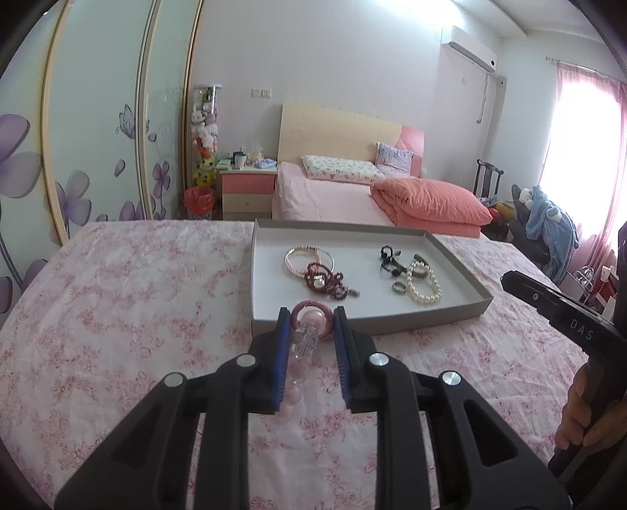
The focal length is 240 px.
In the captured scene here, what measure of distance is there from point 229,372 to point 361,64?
249.7 cm

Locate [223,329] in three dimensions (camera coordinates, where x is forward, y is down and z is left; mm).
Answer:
(228, 75, 92)

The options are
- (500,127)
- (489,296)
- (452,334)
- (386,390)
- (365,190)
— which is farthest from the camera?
(500,127)

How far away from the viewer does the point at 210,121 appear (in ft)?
5.360

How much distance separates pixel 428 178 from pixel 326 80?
1.579 meters

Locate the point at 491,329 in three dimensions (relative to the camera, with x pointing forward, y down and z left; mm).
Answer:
(268, 107, -261)

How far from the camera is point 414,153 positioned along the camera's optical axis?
2183 millimetres

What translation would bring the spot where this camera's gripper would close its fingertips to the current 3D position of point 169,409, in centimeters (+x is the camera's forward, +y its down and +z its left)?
(-8.4, 0.7, 3.9)

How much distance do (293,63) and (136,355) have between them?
7.563 feet

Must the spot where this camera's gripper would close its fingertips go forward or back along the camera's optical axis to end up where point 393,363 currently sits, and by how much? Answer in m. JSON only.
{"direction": "back", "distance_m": 0.060}

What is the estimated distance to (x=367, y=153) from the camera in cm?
214.1

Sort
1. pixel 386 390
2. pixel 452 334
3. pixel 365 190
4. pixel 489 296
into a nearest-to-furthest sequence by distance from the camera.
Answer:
pixel 386 390 < pixel 452 334 < pixel 489 296 < pixel 365 190

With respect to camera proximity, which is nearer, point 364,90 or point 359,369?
point 359,369

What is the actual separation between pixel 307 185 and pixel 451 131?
199.8 cm

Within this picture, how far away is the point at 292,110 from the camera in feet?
6.015

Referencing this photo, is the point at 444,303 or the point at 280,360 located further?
the point at 444,303

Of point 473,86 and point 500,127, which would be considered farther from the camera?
point 500,127

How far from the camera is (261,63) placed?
1570mm

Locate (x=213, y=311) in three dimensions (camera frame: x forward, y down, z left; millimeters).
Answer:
(245, 61, 109)

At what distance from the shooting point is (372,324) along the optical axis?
0.230 metres

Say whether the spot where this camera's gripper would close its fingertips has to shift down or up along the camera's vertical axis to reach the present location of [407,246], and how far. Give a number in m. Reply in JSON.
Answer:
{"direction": "up", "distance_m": 0.054}

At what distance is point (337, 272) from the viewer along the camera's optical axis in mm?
327

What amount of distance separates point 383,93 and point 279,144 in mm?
1156

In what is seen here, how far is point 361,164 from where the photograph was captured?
2.023 m

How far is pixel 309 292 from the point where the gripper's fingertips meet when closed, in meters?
0.164

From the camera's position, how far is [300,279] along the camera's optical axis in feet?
1.028

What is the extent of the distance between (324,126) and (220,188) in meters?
1.080
